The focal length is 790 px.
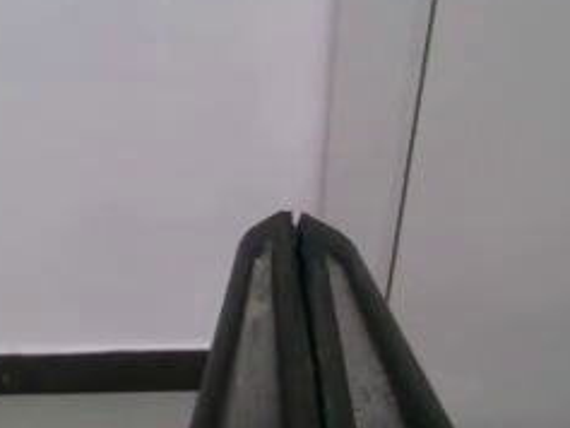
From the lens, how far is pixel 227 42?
0.627 m

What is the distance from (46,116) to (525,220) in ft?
1.277

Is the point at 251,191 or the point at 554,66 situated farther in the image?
the point at 251,191

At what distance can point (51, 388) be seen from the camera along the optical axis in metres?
0.802

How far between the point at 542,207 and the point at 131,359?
1.563 ft

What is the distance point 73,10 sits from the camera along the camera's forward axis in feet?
1.969

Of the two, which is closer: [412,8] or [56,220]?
[412,8]

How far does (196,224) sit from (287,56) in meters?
0.179

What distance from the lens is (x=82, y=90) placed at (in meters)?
0.636

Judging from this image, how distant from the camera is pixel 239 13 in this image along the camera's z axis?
2.020 ft

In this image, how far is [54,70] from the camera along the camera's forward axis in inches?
24.56

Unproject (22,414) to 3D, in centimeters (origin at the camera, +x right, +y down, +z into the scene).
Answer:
(-27.6, 21.0, 78.9)

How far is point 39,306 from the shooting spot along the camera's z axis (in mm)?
754

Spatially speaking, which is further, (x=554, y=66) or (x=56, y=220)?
(x=56, y=220)

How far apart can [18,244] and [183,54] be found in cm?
24.1

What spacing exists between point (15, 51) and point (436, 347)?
0.389 m

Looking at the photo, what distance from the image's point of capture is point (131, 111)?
651 mm

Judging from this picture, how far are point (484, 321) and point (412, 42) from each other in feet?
0.678

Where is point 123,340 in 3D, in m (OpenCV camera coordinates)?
(-0.168, 0.130, 0.790)

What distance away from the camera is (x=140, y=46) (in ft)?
2.039

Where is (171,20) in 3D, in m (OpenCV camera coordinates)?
(-0.090, -0.149, 0.614)
